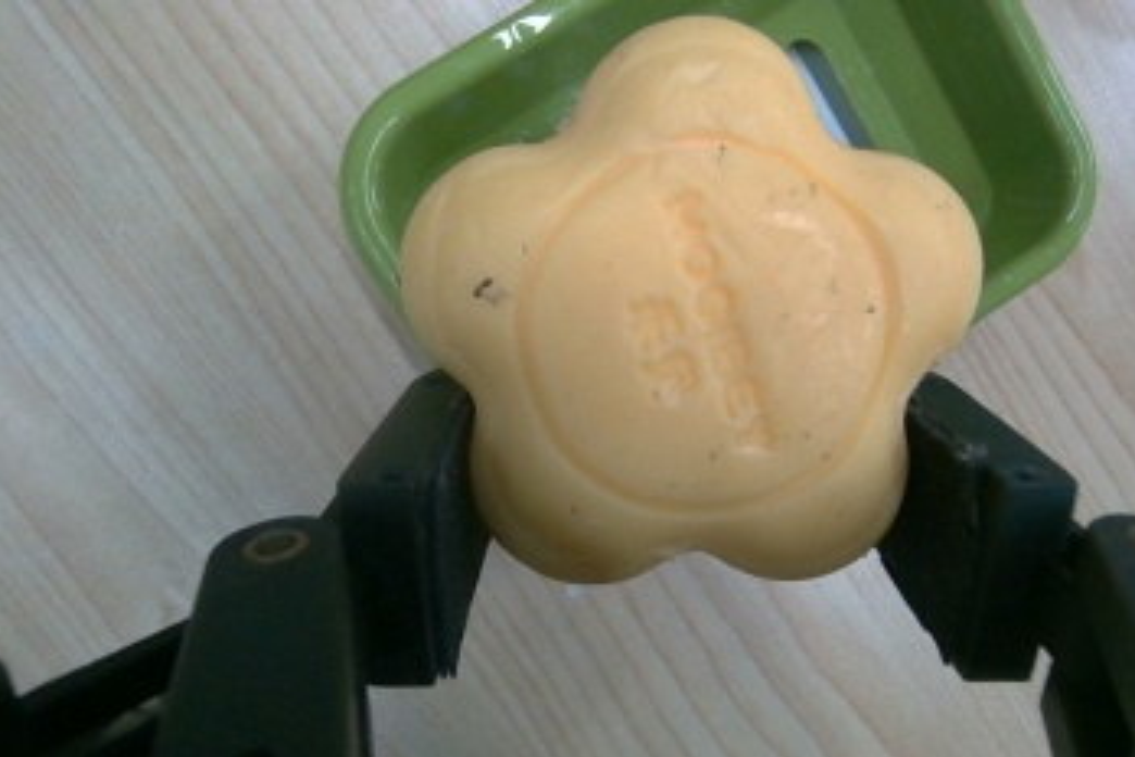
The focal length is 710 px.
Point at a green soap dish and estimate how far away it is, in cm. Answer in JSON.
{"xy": [931, 70], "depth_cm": 13.6}
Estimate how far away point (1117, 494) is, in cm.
18.1
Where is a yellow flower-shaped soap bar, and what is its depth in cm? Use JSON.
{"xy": [689, 275], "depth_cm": 6.6}
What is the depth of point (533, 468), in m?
0.072
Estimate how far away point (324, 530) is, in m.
0.068
